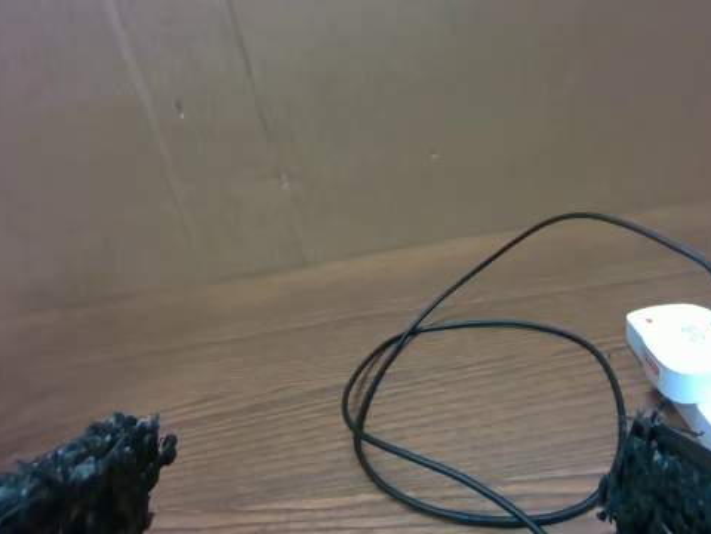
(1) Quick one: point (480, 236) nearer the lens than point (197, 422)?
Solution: no
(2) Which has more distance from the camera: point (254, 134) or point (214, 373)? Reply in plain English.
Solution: point (254, 134)
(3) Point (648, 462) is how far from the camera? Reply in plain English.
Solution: Roughly 0.081m from the viewpoint.
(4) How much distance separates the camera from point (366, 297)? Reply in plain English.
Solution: About 0.544m.
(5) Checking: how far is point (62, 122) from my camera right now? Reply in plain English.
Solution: I'd say 0.624m.
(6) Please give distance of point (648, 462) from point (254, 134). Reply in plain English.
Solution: They're about 0.581m apart.
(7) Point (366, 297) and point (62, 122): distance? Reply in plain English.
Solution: ~0.441m
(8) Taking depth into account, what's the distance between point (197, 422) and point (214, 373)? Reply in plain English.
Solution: Close to 0.070m.
